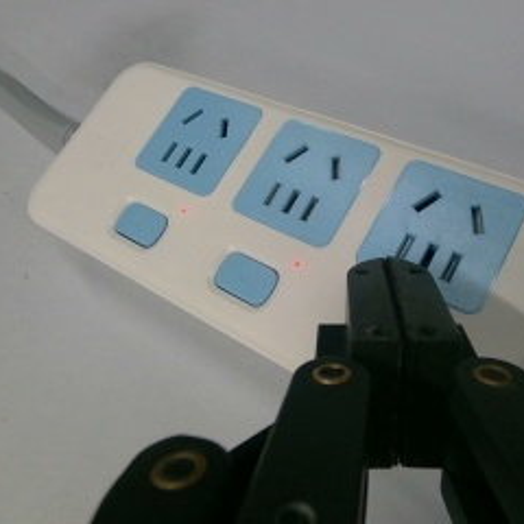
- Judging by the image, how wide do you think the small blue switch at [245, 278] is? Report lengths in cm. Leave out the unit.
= 1.1
